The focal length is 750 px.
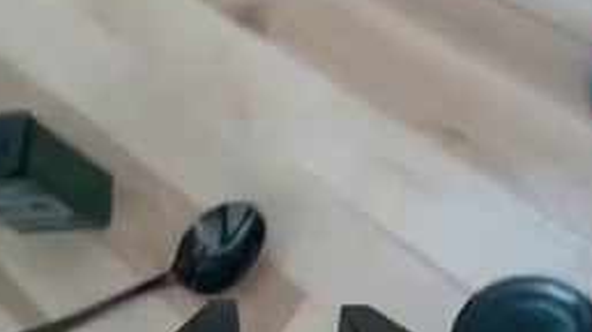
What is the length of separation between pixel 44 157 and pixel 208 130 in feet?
0.30

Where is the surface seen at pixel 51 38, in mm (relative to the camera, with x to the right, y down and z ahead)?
(-143, -74, 428)

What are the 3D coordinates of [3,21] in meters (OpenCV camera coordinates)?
(-0.177, -0.087, 0.442)

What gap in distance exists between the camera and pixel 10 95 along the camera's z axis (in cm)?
42.1

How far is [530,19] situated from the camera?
36.2cm

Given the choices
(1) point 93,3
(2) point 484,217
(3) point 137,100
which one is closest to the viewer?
(2) point 484,217

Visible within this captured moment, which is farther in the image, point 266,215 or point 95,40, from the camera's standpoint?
point 95,40

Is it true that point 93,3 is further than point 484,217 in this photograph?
Yes

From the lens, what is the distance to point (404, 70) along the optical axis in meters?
0.37

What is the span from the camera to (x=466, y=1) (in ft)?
1.22

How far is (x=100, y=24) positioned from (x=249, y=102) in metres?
0.11

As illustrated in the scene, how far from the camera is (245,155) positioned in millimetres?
372

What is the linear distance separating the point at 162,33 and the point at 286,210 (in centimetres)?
12.8

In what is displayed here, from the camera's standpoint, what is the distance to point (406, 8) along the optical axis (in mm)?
380

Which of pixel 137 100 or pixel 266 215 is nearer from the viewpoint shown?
pixel 266 215

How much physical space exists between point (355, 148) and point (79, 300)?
0.16 metres

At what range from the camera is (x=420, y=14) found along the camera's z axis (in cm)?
37.6

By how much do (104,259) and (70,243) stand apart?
23mm

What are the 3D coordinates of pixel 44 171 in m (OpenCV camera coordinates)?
(-0.110, 0.003, 0.319)

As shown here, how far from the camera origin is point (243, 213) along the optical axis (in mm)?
336

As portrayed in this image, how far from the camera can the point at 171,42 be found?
0.41m

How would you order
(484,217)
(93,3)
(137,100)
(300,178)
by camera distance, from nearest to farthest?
(484,217), (300,178), (137,100), (93,3)

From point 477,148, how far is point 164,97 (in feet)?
0.53
